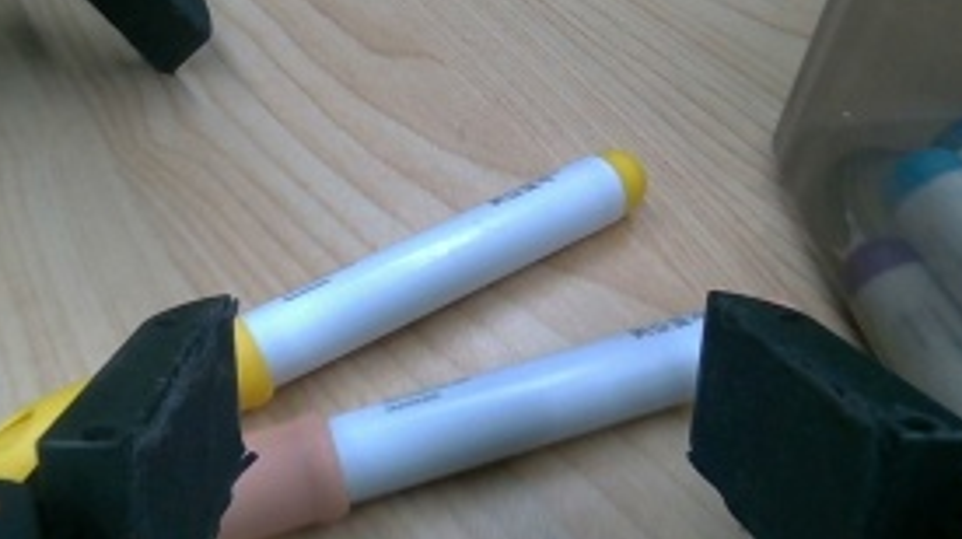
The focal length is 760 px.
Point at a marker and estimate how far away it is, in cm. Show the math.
Location: (337, 460)
Endpoints: (444, 385), (467, 465)
Apparent span = √((467 - 444)² + (465 - 385)²) = 83 px
True span ≈ 1.4 cm
Depth = focal length · true span / apparent span = 760 · 1.4 / 83 = 12.8 cm
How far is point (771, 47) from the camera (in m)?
0.20
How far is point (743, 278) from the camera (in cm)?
15.7
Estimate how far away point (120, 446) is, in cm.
6.3
